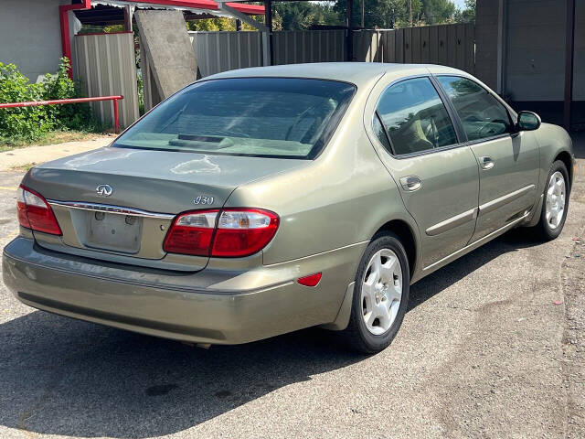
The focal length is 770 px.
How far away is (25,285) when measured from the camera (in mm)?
4062

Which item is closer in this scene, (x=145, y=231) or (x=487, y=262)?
(x=145, y=231)

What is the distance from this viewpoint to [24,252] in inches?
162

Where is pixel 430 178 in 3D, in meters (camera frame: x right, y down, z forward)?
(0.86, -0.25, 4.76)

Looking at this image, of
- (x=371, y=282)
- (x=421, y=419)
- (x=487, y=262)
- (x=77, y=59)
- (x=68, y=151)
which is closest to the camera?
(x=421, y=419)

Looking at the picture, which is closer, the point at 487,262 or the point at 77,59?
the point at 487,262

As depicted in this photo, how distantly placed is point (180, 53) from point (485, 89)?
10878 millimetres

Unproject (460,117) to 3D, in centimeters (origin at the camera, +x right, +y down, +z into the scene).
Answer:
(117, -71, 536)

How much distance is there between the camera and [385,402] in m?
3.78

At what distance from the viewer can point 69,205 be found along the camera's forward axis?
3904 millimetres

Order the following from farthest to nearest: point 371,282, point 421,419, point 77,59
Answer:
1. point 77,59
2. point 371,282
3. point 421,419

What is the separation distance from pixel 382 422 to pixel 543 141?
11.8ft

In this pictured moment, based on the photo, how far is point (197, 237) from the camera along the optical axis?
3582 millimetres

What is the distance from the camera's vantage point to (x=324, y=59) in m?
20.1

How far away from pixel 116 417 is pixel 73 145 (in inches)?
427

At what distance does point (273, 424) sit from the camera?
3.57m

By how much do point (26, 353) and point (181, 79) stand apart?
11929mm

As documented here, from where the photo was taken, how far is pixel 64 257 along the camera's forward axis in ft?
13.0

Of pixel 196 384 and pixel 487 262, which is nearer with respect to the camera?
pixel 196 384

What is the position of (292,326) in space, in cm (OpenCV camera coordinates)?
(0, 53, 382)

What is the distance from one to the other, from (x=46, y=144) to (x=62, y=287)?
1071 centimetres

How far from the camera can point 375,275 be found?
4.30 metres

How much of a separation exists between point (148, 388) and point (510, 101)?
48.6 feet
